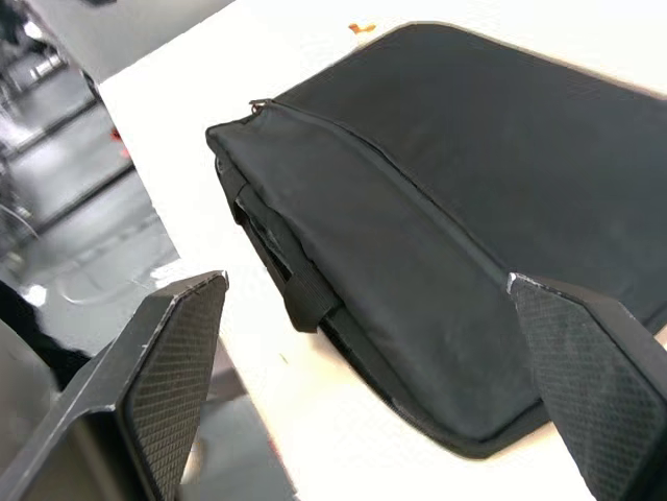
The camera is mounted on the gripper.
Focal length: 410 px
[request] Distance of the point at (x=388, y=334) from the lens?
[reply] 23.6 cm
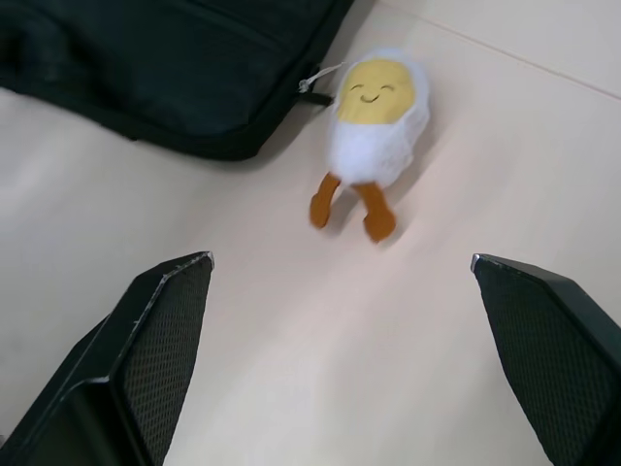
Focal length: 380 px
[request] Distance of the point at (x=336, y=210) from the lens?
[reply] 20.5 cm
